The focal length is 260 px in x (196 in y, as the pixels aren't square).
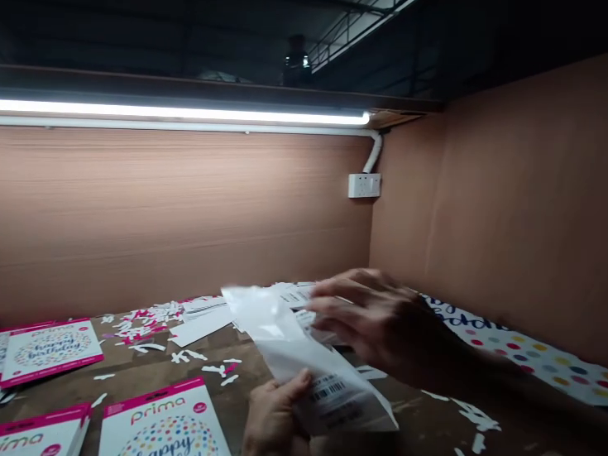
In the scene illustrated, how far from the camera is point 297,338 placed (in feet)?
1.061

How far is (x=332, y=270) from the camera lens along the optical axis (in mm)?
910

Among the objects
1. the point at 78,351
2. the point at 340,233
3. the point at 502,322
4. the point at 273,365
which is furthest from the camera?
the point at 340,233

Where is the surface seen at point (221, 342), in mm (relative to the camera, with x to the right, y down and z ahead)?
(-165, 304, 496)

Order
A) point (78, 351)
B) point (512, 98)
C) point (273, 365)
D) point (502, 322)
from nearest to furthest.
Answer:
point (273, 365)
point (78, 351)
point (512, 98)
point (502, 322)

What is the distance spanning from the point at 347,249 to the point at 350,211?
0.172 meters

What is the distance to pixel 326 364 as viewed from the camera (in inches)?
11.71

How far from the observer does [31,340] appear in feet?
1.382

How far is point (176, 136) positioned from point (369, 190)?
556mm

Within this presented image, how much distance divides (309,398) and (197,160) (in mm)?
607

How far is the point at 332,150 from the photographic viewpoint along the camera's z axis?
2.456 ft

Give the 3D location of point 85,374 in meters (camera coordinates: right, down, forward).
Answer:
(-0.363, 0.328, 0.373)

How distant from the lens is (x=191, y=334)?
507 mm

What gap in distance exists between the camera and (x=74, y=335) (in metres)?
0.462

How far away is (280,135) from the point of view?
2.153 feet

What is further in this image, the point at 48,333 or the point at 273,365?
the point at 48,333

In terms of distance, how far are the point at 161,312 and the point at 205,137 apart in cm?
56.8

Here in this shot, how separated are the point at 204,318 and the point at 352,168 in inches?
25.94

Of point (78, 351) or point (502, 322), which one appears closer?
point (78, 351)

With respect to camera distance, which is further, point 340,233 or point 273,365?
point 340,233

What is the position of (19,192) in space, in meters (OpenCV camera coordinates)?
(-0.580, -0.099, 0.432)

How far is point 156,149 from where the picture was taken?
20.88 inches

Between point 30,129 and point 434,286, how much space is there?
3.247ft
